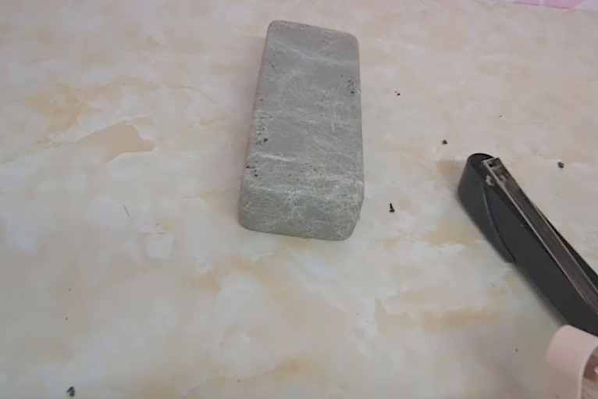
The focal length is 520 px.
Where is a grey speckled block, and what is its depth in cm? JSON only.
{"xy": [304, 155], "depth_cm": 28.9}
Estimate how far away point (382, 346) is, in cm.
26.2
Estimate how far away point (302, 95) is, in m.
0.32
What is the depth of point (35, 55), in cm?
35.0
